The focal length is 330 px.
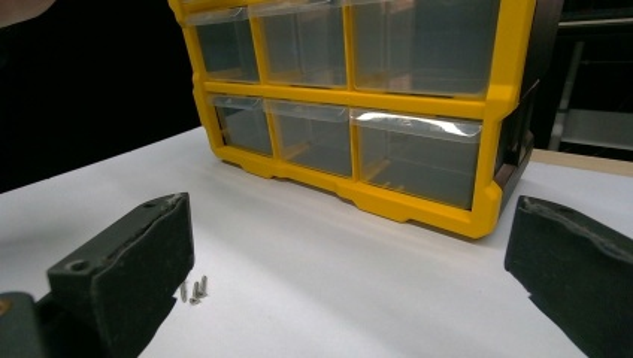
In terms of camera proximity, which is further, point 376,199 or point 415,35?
point 376,199

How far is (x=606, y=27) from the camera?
791 millimetres

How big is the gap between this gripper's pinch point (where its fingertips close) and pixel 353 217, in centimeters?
22.1

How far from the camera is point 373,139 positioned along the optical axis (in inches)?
12.09

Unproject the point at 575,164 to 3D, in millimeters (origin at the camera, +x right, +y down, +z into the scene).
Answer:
(296, -16, 368)

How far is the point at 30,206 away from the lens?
43.7cm

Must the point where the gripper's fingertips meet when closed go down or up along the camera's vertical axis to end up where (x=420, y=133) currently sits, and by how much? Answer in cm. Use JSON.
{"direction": "up", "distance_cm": 4.3}

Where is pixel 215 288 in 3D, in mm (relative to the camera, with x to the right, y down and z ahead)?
(-82, 90, 263)

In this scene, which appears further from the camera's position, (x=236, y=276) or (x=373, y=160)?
(x=373, y=160)

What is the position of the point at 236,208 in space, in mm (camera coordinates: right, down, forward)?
(-92, 34, 375)

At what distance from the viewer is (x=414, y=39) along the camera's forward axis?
24.6cm

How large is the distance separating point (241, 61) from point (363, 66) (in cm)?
16.9

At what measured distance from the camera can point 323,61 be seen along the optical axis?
310 millimetres

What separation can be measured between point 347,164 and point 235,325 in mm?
189

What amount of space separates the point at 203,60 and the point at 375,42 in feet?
0.87

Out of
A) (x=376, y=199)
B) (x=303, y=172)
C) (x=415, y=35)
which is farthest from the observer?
(x=303, y=172)

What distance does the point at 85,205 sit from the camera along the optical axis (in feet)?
1.39

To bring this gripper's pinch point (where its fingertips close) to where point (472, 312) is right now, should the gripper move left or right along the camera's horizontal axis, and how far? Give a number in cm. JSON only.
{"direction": "right", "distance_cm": 9.5}

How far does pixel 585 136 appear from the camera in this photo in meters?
1.18

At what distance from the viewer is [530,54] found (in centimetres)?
22.9

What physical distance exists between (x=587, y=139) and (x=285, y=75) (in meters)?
1.30

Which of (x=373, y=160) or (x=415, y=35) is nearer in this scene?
(x=415, y=35)

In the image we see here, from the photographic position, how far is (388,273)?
254 mm

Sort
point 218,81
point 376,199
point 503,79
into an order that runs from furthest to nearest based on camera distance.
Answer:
point 218,81 > point 376,199 > point 503,79

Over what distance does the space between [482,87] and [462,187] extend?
0.08 m

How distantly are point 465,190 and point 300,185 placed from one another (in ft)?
0.64

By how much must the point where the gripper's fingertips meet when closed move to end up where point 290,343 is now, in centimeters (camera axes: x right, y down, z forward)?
(-2.6, 10.1, 9.8)
